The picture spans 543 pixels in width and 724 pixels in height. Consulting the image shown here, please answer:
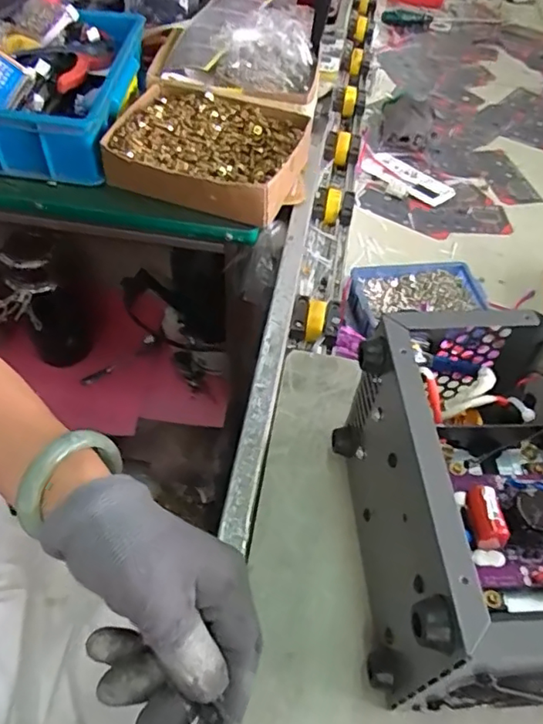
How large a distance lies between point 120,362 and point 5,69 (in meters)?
0.484

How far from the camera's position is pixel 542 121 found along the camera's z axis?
1.031 metres

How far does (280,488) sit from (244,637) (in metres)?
0.171

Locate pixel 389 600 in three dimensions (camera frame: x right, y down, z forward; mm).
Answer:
(79, 160, 377)

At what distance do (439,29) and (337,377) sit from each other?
1108 mm

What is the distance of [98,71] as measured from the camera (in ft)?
2.422

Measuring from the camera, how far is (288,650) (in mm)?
379

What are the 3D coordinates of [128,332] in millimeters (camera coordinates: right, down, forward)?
(-254, -53, 1002)

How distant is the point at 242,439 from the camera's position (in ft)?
1.535

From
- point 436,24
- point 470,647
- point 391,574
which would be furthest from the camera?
point 436,24

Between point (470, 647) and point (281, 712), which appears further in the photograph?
point (281, 712)

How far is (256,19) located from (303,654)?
0.765 metres

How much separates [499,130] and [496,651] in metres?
0.951

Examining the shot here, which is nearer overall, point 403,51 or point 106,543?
point 106,543

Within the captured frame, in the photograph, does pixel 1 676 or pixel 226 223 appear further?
pixel 226 223

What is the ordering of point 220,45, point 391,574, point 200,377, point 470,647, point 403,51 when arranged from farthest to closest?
point 403,51 > point 200,377 > point 220,45 > point 391,574 > point 470,647

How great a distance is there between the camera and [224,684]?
0.275m

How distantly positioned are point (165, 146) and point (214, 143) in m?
0.061

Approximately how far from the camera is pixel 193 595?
0.936ft

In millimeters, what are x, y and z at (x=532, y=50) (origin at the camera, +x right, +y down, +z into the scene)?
(575, -686, 1242)

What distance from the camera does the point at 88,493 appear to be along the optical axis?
0.300 meters

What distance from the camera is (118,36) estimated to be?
764 millimetres

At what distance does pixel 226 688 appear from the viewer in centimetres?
27.5
